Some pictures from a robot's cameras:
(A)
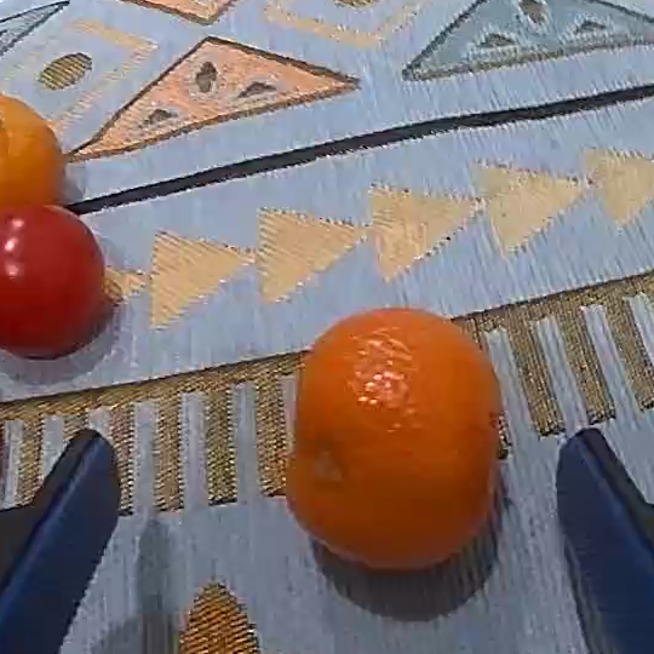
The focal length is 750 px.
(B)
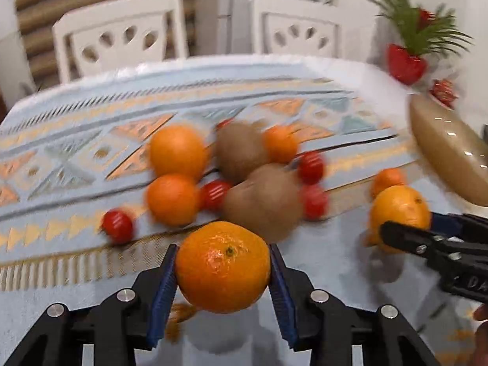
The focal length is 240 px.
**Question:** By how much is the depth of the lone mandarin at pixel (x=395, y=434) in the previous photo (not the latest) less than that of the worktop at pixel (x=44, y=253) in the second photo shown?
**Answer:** 6.9 cm

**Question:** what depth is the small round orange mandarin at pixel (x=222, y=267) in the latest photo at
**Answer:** 9.1 cm

